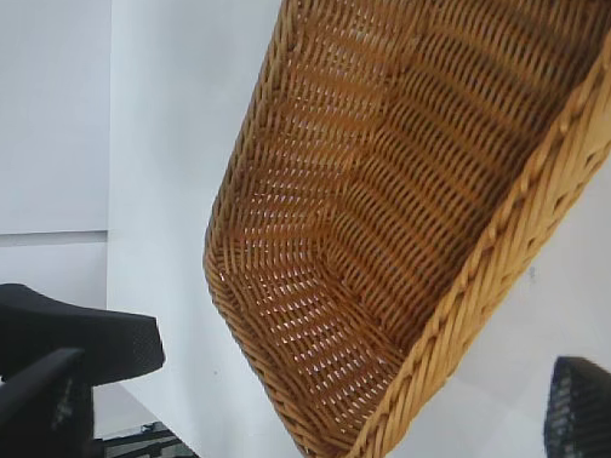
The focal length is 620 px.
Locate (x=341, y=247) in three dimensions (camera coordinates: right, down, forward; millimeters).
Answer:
(24, 12, 408)

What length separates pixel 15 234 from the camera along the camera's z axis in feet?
2.52

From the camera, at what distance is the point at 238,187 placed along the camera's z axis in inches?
14.61

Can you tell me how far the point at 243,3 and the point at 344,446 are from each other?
1.218 feet

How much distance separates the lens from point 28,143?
752 mm

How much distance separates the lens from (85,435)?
0.394ft

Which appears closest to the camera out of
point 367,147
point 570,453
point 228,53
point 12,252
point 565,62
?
point 570,453

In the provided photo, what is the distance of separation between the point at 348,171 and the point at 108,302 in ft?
1.67

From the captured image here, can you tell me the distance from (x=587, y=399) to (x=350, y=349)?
27.7cm

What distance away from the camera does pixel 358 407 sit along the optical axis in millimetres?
333

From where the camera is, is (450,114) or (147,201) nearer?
(450,114)

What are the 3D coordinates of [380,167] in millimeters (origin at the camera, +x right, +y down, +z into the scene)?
(46, -38, 383)

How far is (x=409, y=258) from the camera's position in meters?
0.37

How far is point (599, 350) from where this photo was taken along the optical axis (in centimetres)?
28.4

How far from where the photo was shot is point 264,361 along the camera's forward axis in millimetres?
359

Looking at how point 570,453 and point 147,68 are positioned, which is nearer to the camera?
point 570,453

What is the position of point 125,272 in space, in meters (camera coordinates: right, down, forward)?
(-0.215, 0.052, 0.750)

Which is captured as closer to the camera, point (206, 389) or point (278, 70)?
point (278, 70)

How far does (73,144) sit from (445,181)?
573 mm

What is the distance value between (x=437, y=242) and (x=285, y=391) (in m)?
0.12

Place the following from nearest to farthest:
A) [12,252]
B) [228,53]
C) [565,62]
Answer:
[565,62], [228,53], [12,252]

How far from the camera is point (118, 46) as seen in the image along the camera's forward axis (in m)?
0.75
